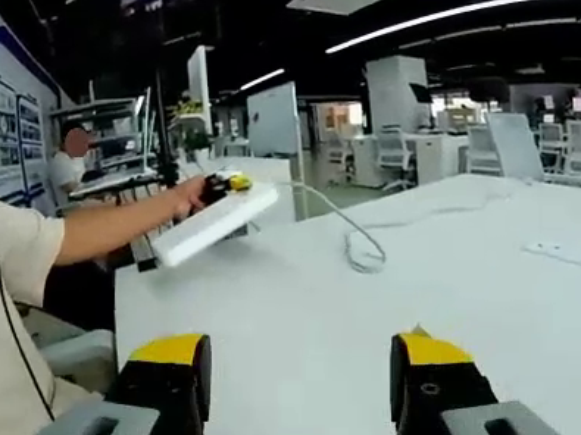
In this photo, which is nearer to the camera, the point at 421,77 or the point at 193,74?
the point at 193,74

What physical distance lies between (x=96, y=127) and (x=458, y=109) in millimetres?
6813

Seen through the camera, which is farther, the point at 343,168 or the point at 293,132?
the point at 343,168

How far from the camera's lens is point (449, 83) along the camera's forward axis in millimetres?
5242

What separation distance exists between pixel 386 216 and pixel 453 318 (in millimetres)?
403

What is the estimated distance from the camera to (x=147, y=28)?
0.756m

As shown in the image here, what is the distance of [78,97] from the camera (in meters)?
4.891

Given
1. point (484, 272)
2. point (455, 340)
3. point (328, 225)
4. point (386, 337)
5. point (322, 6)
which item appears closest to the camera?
point (455, 340)

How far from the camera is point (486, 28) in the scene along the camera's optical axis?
12.398ft

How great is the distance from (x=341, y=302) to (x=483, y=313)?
174 millimetres

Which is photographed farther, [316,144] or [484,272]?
[316,144]

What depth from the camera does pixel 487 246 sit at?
1.491 ft

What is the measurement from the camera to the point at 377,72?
5.586m

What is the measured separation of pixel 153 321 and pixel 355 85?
5.977 meters

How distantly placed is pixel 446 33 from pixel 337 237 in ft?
18.606

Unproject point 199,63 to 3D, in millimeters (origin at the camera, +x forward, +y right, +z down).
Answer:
(3218, -1092, -1791)

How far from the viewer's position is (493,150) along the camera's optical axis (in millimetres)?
2940

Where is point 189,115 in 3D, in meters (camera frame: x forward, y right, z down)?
(3.263, -1.165, -1.149)

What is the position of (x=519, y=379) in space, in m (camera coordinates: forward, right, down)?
(0.185, 0.195, 0.145)

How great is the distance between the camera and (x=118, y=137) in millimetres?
4410

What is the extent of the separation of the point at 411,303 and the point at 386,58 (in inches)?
250.28

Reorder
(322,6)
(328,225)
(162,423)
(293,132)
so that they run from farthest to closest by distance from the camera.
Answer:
(322,6) → (293,132) → (328,225) → (162,423)

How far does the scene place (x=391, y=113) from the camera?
572.8cm
